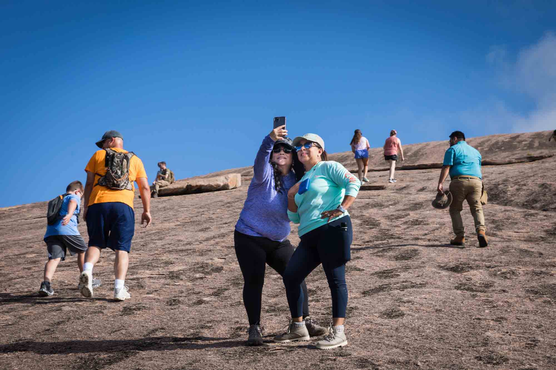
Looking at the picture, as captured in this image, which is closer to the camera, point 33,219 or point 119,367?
point 119,367

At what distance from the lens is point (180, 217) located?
46.2 ft

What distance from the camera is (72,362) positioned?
3883 millimetres

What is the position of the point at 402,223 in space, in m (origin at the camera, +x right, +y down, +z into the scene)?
(2.72, 0.85, 10.69)

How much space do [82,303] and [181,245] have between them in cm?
408

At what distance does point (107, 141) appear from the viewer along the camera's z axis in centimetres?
610

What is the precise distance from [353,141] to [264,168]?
40.1ft

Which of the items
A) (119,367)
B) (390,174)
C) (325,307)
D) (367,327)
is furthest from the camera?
(390,174)

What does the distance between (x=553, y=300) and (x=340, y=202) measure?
9.24 ft

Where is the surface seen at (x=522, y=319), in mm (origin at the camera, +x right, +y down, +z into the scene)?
(2223, 1227, 4473)

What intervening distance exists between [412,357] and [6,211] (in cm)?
2160

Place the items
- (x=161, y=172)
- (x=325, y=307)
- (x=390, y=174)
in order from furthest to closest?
(x=161, y=172) > (x=390, y=174) > (x=325, y=307)

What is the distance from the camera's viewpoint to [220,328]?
15.6 feet

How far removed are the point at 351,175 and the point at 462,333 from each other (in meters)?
1.66

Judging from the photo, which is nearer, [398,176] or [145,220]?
[145,220]

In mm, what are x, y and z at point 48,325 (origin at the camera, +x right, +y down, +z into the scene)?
(-2404, 1469, 5141)

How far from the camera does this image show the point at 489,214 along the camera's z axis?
10836 mm

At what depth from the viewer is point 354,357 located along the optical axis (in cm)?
362

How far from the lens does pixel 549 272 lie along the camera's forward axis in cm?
628

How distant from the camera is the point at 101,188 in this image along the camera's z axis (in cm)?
576

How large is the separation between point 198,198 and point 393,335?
14573mm

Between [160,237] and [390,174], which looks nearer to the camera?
[160,237]

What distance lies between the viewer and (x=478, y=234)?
26.6 feet
